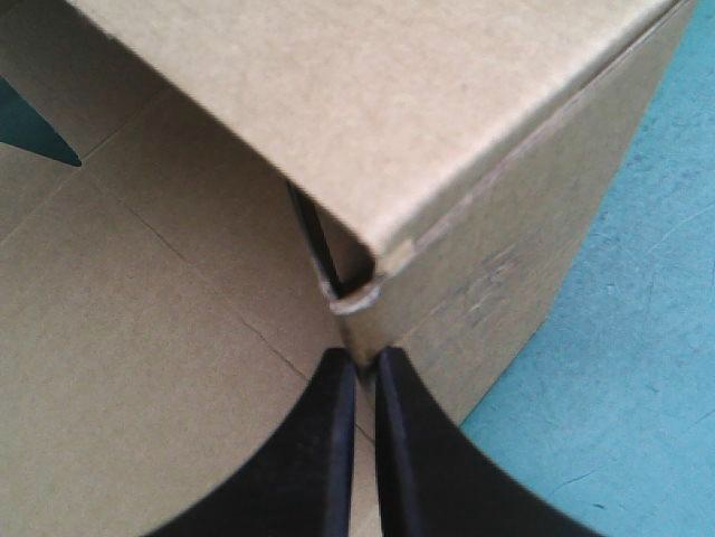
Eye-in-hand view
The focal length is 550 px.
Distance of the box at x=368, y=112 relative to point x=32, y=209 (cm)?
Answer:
32.5 cm
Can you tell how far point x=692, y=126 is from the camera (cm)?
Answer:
29.2 cm
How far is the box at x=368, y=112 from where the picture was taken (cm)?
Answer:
8.6 cm
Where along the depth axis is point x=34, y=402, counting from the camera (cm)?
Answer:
29.3 cm
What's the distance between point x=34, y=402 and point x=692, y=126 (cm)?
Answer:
37.4 cm
